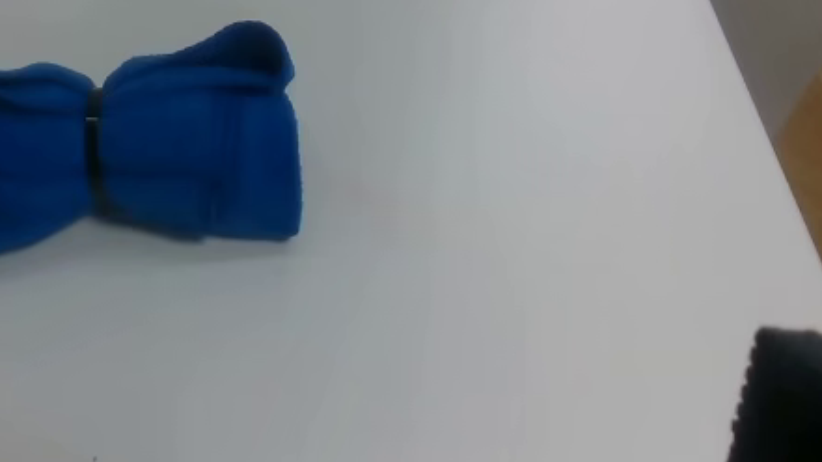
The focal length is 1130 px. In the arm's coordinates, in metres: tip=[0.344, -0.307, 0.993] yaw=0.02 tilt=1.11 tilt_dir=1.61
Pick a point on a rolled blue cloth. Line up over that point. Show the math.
Rolled blue cloth: at (84, 161)
Where the gripper would land: below the picture
Gap right in the picture ≈ -0.059 m
Gap up in the picture ≈ 0.197 m
Picture right, in the arm's axes = (cos(yaw), sin(yaw)) = (cos(0.02), sin(0.02)) = (1.000, 0.020)
Picture up, in the arm's axes = (-sin(yaw), cos(yaw)) = (-0.020, 1.000)
Move = gap right * picture right + gap up * picture up = -0.059 * (1.000, 0.020) + 0.197 * (-0.020, 1.000) = (-0.063, 0.196) m
Goal = tip + move = (0.344, -0.307) + (-0.063, 0.196) = (0.281, -0.111) m
Distance to move = sqrt((-0.063)^2 + 0.196^2) = 0.206 m
Already lined up (within 0.02 m)? 0.206 >= 0.02, so no
